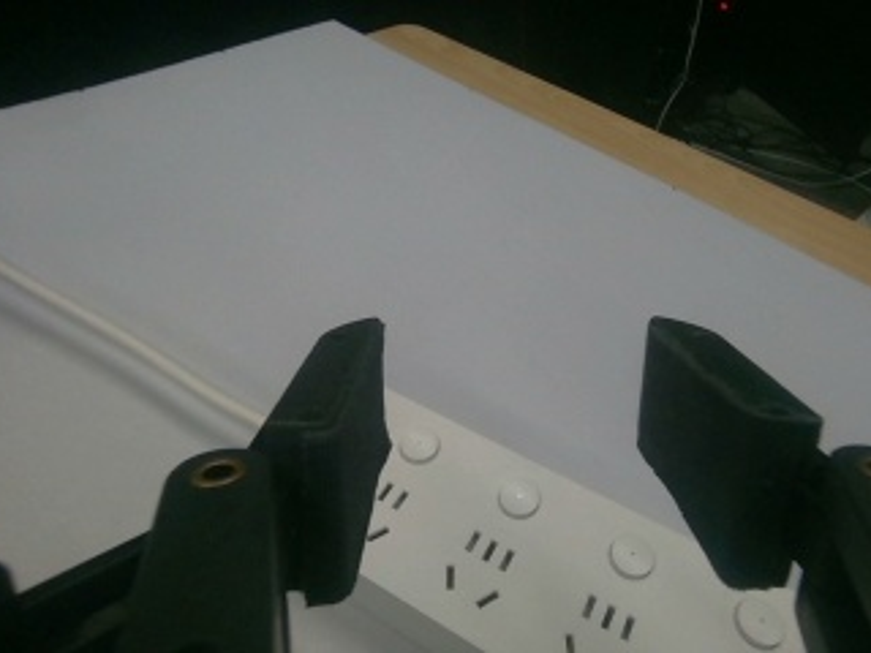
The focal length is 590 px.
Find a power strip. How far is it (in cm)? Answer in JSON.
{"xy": [513, 564], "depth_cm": 19.2}
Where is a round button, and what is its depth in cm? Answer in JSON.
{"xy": [758, 618], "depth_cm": 18.2}
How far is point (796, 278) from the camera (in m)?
0.345
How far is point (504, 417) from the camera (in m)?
0.270
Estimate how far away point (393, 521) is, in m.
0.200
